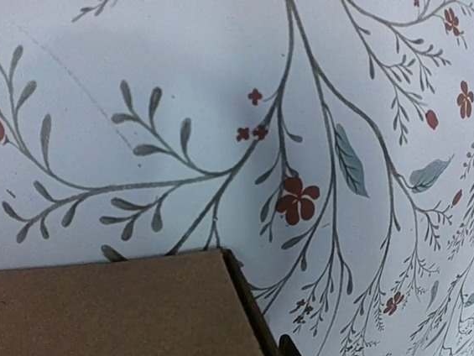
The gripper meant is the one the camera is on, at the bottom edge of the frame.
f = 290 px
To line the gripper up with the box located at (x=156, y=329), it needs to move 2 centimetres to the left.
